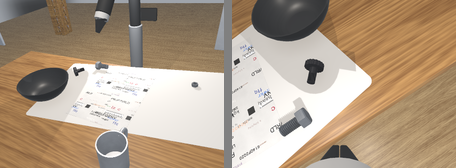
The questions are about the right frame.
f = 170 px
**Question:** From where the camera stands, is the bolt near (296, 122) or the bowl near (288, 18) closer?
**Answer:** bolt

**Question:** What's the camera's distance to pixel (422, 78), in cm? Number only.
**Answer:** 30.7

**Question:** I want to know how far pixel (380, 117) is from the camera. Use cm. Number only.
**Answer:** 96.5

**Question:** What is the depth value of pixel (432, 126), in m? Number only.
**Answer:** 0.889

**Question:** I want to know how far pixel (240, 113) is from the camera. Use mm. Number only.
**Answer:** 363

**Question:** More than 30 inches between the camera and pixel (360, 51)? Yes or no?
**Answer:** no

